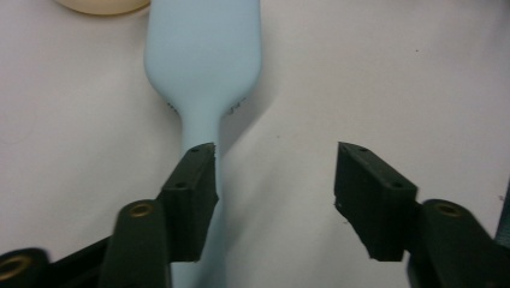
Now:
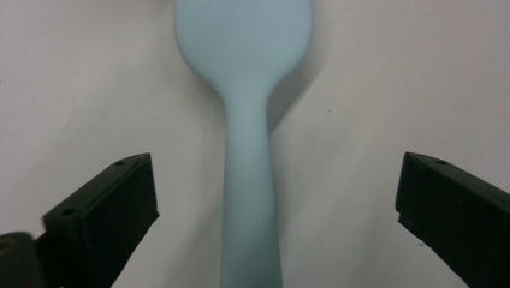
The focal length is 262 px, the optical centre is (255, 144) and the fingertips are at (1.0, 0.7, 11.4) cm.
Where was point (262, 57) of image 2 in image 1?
[217, 81]
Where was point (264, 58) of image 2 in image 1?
[218, 82]
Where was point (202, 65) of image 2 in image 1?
[164, 85]
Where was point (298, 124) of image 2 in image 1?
[250, 147]
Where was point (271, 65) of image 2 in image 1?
[224, 88]
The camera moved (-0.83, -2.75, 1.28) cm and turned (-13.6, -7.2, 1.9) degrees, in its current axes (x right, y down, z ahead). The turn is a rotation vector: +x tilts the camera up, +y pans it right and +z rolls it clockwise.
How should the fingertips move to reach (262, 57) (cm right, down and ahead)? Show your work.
In image 1: (217, 81)
Lens distortion: small
Without the rotation = (217, 81) rotated by (13.6, 7.2, -1.9) degrees = (245, 12)
Shift in y = 12 - 57 = -45 px
Pixels from centre = 12 - 144 = -132 px
Depth = (focal length * move down - pixels from centre * move ahead) / shift = (262 * (-2.75) - (-132) * 1.28) / (-45) = (-720.5 - (-168.96)) / (-45) = -551.54 / (-45) = 12.3 cm
Right of the camera = (x - centre x) * depth / focal length = (262 - 255) * 12.3 / 262 = 0.3 cm
Down from the camera = (y - centre y) * depth / focal length = (57 - 144) * 12.3 / 262 = -4.1 cm
From the fingertips = (right, down, depth) - fingertips = (0.3, -4.1, 12.3) - (1.0, 0.7, 11.4) = (-0.7, -4.8, 0.9) cm
Between the fingers? no
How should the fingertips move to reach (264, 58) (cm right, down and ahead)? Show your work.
In image 1: (218, 82)
Lens distortion: small
Without the rotation = (218, 82) rotated by (13.6, 7.2, -1.9) degrees = (246, 13)
Shift in y = 13 - 58 = -45 px
Pixels from centre = 13 - 144 = -131 px
Depth = (focal length * move down - pixels from centre * move ahead) / shift = (262 * (-2.75) - (-131) * 1.28) / (-45) = (-720.5 - (-167.68)) / (-45) = -552.82 / (-45) = 12.3 cm
Right of the camera = (x - centre x) * depth / focal length = (264 - 255) * 12.3 / 262 = 0.4 cm
Down from the camera = (y - centre y) * depth / focal length = (58 - 144) * 12.3 / 262 = -4.0 cm
From the fingertips = (right, down, depth) - fingertips = (0.4, -4.0, 12.3) - (1.0, 0.7, 11.4) = (-0.6, -4.7, 0.9) cm
Between the fingers? no
